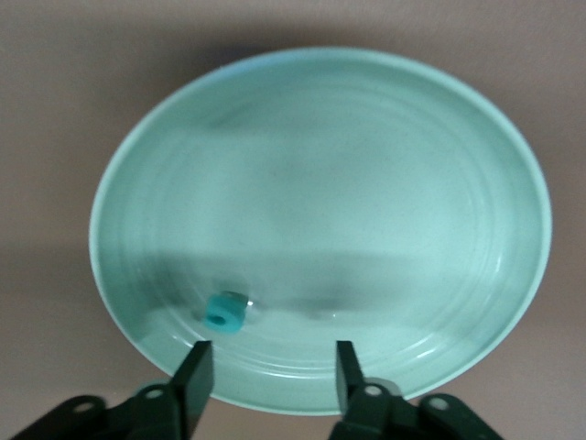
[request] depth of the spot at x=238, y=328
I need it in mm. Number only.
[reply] 193
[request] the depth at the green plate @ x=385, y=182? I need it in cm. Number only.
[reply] 15.7
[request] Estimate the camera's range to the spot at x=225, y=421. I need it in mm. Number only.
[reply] 262
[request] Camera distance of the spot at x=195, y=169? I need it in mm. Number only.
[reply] 150
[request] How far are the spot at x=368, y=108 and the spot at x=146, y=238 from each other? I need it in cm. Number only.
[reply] 11.3
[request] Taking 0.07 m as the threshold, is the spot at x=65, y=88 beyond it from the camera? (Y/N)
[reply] Y
